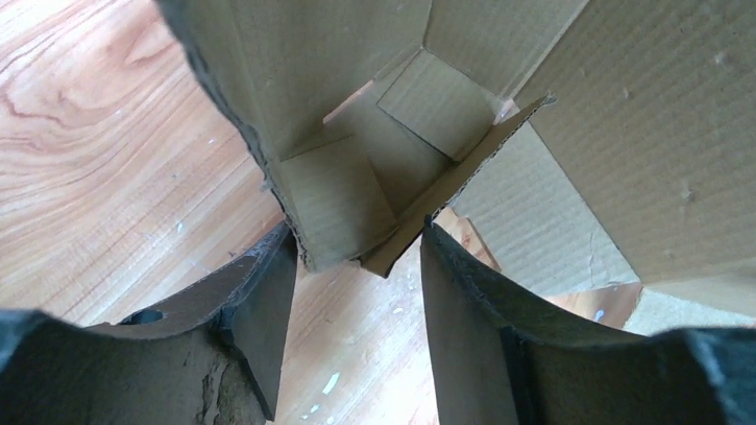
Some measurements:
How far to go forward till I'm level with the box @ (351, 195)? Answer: 27 millimetres.
